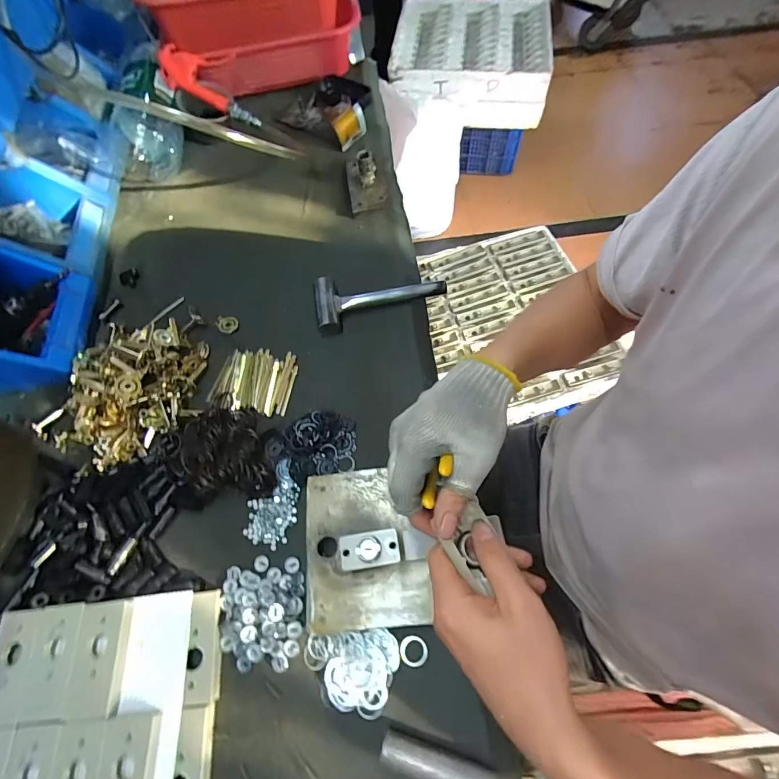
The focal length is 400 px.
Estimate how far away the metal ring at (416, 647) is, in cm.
37.5
